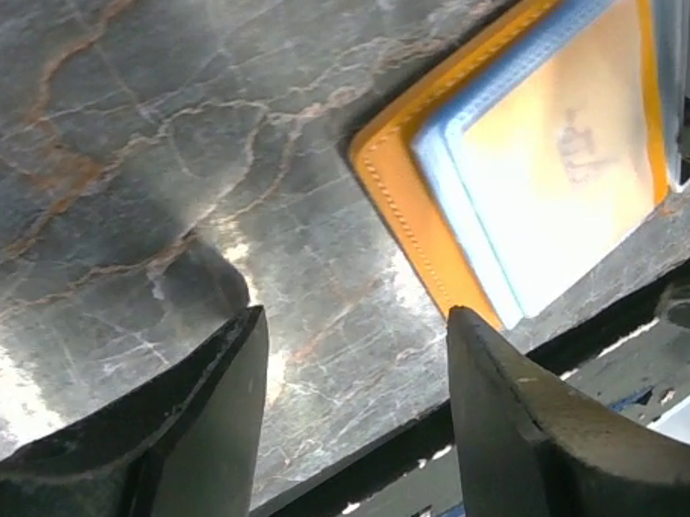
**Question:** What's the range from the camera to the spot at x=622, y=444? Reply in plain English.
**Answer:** The estimated depth of the spot at x=622, y=444 from the camera is 0.074m.

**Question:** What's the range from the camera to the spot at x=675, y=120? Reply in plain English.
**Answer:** The estimated depth of the spot at x=675, y=120 from the camera is 0.181m.

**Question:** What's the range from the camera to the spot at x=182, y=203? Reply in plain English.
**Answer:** The estimated depth of the spot at x=182, y=203 from the camera is 0.127m.

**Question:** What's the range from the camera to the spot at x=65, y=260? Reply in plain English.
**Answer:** The estimated depth of the spot at x=65, y=260 from the camera is 0.121m.

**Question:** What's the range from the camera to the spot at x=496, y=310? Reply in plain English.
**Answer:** The estimated depth of the spot at x=496, y=310 from the camera is 0.194m.

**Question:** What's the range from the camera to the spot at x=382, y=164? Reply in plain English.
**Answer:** The estimated depth of the spot at x=382, y=164 from the camera is 0.140m.

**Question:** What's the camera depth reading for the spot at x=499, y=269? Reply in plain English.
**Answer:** The photo places the spot at x=499, y=269 at a depth of 0.180m.

